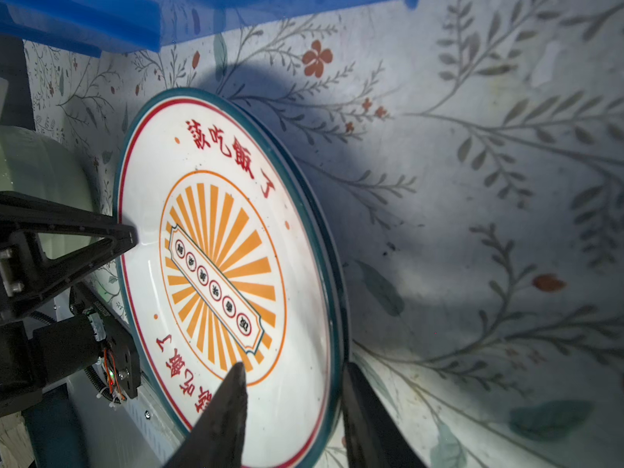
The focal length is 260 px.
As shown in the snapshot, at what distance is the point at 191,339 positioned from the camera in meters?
0.181

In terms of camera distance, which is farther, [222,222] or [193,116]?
[222,222]

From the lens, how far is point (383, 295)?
11.2 cm

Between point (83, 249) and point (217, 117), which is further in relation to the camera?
point (83, 249)

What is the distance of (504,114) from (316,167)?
0.068 meters

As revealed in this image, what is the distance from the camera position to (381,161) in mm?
103

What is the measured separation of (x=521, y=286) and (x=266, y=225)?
0.313ft

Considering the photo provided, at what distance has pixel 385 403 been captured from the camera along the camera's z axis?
119mm

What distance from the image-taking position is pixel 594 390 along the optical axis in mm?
81

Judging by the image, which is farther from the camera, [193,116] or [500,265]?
[193,116]

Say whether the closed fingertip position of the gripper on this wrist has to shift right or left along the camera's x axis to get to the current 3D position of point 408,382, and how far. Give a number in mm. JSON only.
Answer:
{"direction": "right", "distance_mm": 46}

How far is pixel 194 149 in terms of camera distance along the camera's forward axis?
0.136 metres

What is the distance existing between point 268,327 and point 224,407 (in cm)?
6.4

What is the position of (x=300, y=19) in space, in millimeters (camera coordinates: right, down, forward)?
(-5, -88, 113)

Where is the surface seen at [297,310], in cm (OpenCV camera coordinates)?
(-0.7, 3.2, 11.9)

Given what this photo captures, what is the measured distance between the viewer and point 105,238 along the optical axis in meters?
0.184

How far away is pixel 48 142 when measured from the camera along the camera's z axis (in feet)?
0.826

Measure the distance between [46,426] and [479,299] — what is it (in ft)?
2.592

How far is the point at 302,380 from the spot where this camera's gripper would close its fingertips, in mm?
27

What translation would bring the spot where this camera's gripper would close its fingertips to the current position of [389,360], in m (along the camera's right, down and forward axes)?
(0.040, 0.002, 0.019)

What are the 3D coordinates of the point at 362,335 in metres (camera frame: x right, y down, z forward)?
(0.022, 0.043, 0.120)

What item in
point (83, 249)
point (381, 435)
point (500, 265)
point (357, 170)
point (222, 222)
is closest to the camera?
point (381, 435)

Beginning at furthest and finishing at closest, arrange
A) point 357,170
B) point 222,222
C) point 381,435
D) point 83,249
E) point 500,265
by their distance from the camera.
point 83,249 > point 222,222 > point 357,170 > point 500,265 > point 381,435

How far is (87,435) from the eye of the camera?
504mm

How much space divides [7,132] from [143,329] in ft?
0.746

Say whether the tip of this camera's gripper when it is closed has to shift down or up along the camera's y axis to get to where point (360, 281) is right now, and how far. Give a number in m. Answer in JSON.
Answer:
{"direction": "up", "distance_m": 0.029}

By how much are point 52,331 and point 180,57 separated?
32.6 centimetres
